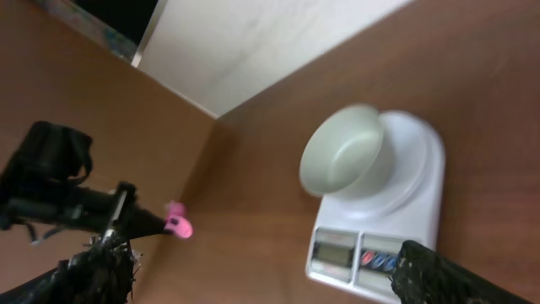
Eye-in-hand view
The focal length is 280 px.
Starting from the middle of the photo, should the arm slide left or right to avoid the scale located at x=363, y=228?
a. left
b. right
Answer: a. left
For the part of the scale located at x=363, y=228 to be deleted by the crop, which half of the frame should be trimmed off, left or right?
a. left
b. right
Answer: b. right
